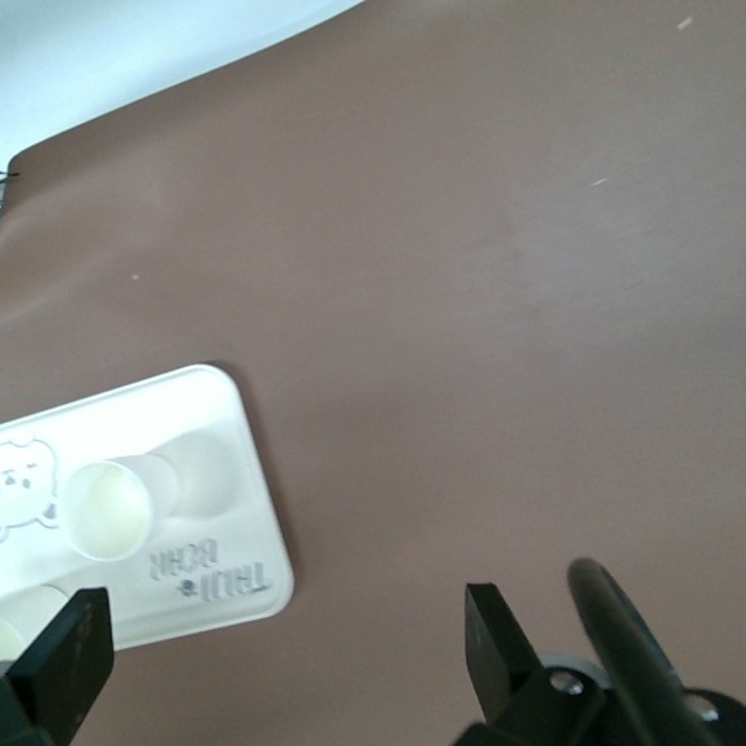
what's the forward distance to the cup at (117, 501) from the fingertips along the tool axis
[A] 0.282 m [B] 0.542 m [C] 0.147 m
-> [A]
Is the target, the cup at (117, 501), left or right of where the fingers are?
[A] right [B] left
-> [B]
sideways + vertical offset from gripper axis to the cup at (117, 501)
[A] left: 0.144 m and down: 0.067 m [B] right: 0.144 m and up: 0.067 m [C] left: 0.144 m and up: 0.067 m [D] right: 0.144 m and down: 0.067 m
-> [A]
